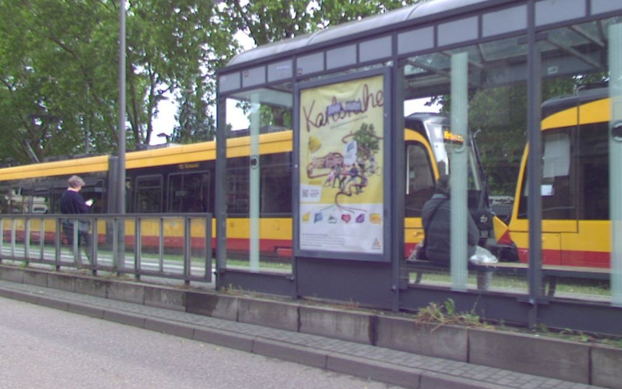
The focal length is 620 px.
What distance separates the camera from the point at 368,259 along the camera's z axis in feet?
19.6

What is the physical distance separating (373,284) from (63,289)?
19.9ft

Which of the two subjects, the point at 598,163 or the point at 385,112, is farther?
the point at 385,112

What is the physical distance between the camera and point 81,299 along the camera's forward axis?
961 centimetres

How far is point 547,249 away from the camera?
494cm

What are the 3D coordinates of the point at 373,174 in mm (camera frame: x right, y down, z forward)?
(627, -194, 6060)

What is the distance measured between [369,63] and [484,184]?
1.71 metres

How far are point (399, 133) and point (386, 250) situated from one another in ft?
3.62

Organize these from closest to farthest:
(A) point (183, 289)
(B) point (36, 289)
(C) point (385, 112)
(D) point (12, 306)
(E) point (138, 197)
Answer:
(C) point (385, 112) → (A) point (183, 289) → (D) point (12, 306) → (B) point (36, 289) → (E) point (138, 197)

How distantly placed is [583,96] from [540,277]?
22.5 feet

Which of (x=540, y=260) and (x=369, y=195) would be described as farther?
(x=369, y=195)

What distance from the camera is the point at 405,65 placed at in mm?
5836

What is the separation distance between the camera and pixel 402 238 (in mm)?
5848

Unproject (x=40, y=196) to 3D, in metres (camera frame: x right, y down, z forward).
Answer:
(-12.77, 0.11, 29.81)

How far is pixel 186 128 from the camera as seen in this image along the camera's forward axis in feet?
181

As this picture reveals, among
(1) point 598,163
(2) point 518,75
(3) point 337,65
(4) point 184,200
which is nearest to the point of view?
(1) point 598,163

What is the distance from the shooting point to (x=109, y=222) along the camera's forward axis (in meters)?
9.41

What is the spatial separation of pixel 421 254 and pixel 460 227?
27.4 inches

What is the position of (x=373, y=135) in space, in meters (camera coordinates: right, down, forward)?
(0.62, -0.56, 6.02)

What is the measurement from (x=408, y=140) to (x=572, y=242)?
18.5 feet

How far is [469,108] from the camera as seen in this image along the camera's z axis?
5.41m

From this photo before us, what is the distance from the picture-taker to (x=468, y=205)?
5.34 meters

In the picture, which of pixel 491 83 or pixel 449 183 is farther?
pixel 491 83
